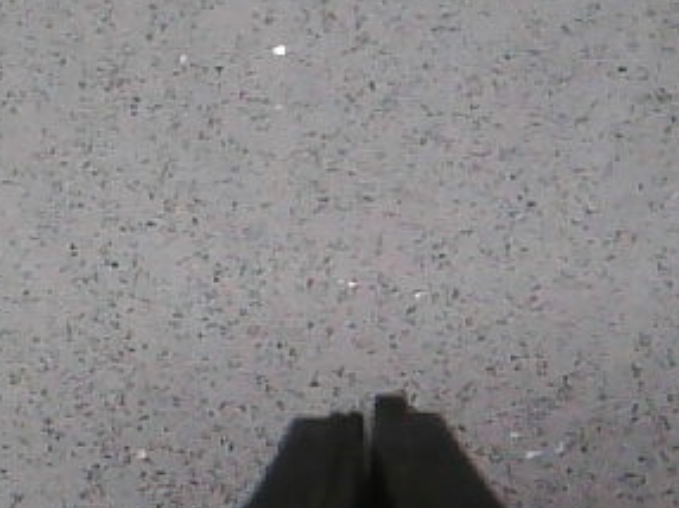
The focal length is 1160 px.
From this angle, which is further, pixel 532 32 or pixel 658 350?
pixel 532 32

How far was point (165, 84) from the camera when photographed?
42.3 centimetres

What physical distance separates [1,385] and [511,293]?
0.554 feet

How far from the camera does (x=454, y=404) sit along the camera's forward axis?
367 mm

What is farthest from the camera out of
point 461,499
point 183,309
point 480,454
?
point 183,309

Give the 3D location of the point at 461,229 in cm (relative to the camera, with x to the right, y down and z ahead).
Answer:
(4.1, -0.8, 39.1)

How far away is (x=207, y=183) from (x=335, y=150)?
0.151ft

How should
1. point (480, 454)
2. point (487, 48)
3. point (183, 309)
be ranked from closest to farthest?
point (480, 454) < point (183, 309) < point (487, 48)

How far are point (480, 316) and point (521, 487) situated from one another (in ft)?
0.184

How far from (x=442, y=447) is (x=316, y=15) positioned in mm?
337

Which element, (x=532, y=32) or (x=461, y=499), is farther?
(x=532, y=32)

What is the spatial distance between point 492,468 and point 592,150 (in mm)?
116

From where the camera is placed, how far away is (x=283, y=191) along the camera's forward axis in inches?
15.81

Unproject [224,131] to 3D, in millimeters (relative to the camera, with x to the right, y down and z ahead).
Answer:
(-41, -43, 413)

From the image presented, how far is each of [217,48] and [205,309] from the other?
0.334 ft

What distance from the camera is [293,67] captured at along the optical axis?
42.1 cm

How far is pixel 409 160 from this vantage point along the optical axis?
0.403 m

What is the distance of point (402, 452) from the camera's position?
109 millimetres

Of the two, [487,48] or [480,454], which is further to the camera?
[487,48]

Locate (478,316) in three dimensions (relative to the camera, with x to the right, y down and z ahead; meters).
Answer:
(0.045, 0.020, 0.378)

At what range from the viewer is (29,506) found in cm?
36.7

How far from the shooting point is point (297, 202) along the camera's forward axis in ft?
1.311

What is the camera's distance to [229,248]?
15.55 inches
